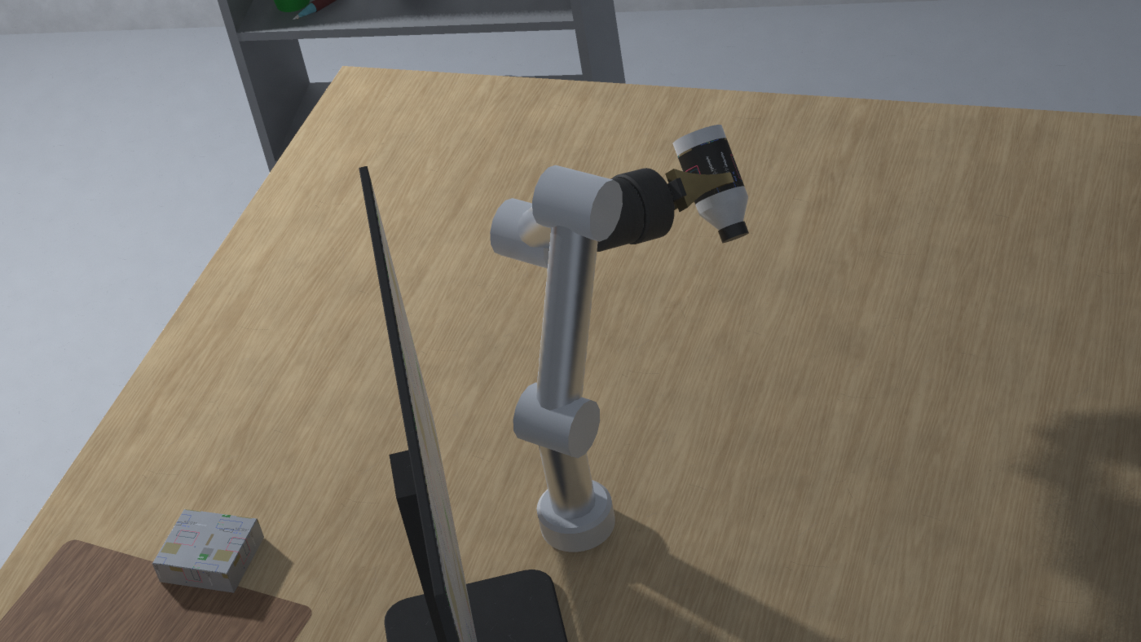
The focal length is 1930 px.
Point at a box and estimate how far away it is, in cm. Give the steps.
Location: (209, 550)
Opposite edges: (163, 543), (253, 556)
Apparent span = √((253 − 163)² + (556 − 543)²) = 91 px
Actual span ≈ 9.3 cm
Depth = focal length × actual span ÷ apparent span = 1930 × 9.3 ÷ 91 = 197.2 cm
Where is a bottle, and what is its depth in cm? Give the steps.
Location: (715, 160)
Opposite edges: (696, 131), (736, 239)
Apparent span = √((736 − 696)² + (239 − 131)²) = 115 px
Actual span ≈ 12.0 cm
Depth = focal length × actual span ÷ apparent span = 1930 × 12.0 ÷ 115 = 201.4 cm
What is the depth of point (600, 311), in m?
2.204
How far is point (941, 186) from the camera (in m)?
2.287
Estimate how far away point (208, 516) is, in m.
2.001
